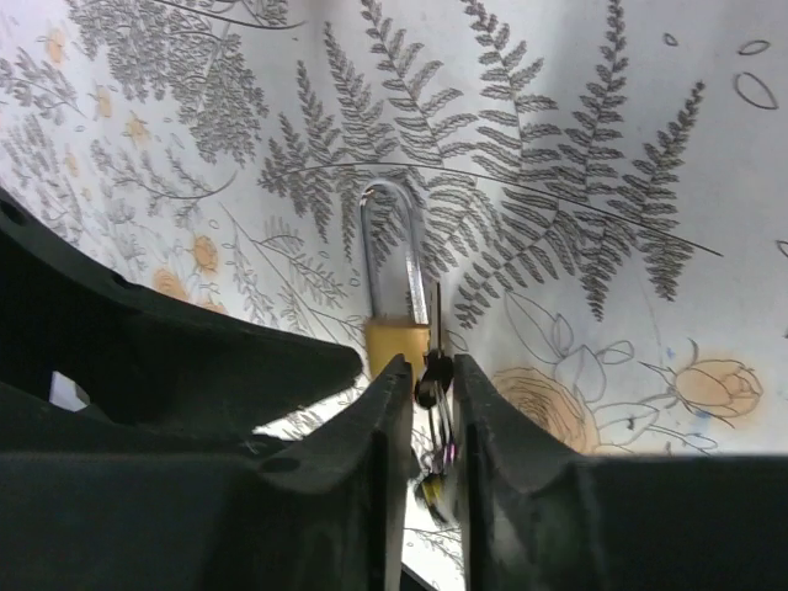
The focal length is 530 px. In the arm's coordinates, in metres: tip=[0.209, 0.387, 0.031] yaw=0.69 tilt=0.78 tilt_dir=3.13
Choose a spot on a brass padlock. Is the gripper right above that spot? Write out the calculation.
Brass padlock: at (395, 333)
Going straight down, the gripper lands at: (481, 333)
Gap right in the picture ≈ -0.026 m
Gap up in the picture ≈ -0.003 m
Picture right, in the arm's axes = (cos(yaw), sin(yaw)) = (cos(0.69), sin(0.69)) = (0.771, 0.637)
Picture up, in the arm's axes = (-sin(yaw), cos(yaw)) = (-0.637, 0.771)
Move = gap right × picture right + gap up × picture up = -0.026 × (0.771, 0.637) + (-0.003) × (-0.637, 0.771) = (-0.018, -0.019) m
Target = tip + move = (0.209, 0.387) + (-0.018, -0.019) = (0.191, 0.368) m
Length of the move = √((-0.018)² + (-0.019)²) = 0.026 m
Lined up (within 0.02 m)? 0.026 ≥ 0.02, so no
